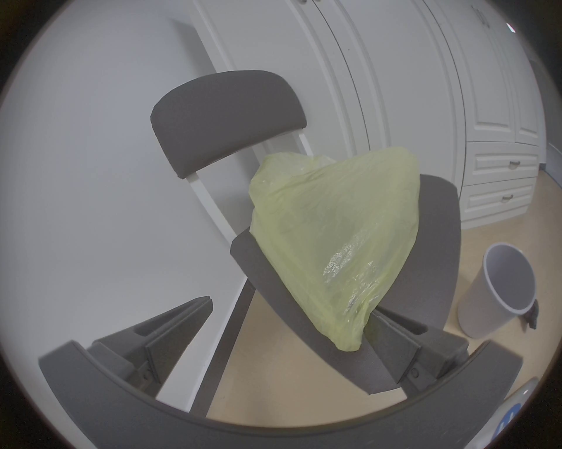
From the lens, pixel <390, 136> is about 38 centimeters away.
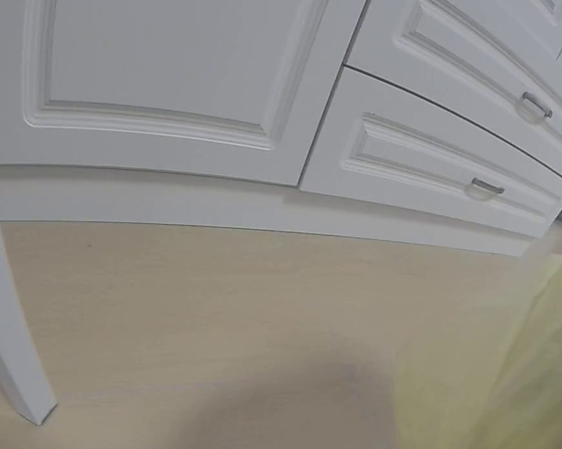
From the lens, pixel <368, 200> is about 55 centimeters away.
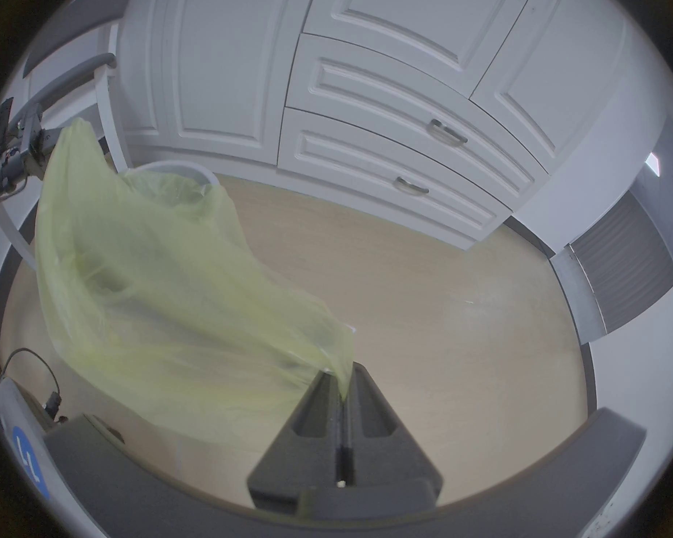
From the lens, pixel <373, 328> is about 42 centimeters away.
